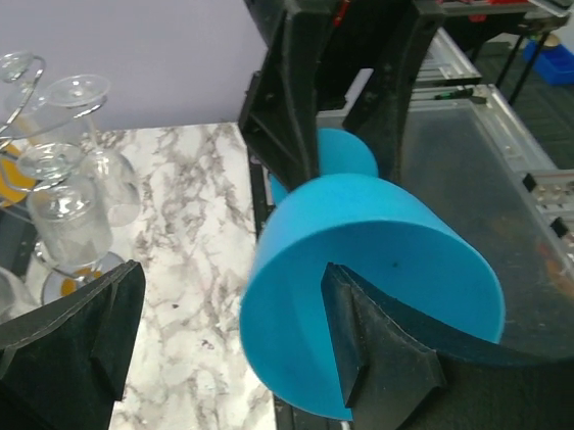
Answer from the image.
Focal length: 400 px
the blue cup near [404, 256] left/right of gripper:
right
